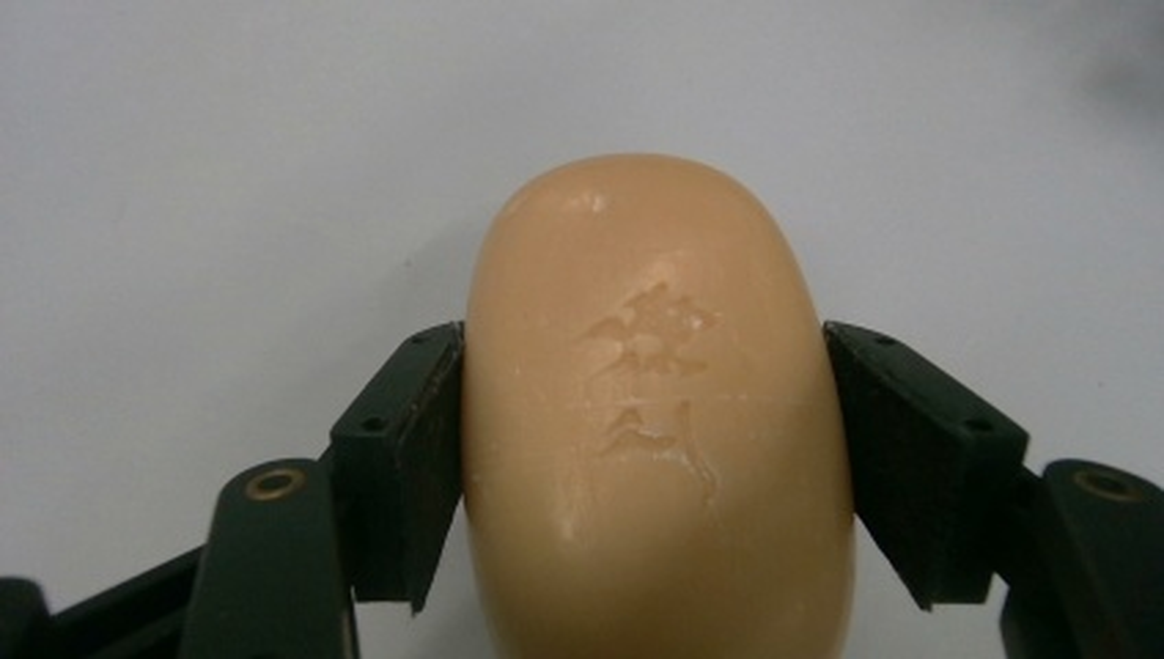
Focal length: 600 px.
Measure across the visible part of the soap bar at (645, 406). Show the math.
Real size ≈ 5.4 cm
Edge pixels: (462, 406), (838, 406)
Apparent size = 838 − 462 = 376 px
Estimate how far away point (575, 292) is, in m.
0.083
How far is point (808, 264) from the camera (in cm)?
15.4
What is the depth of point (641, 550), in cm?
7.1
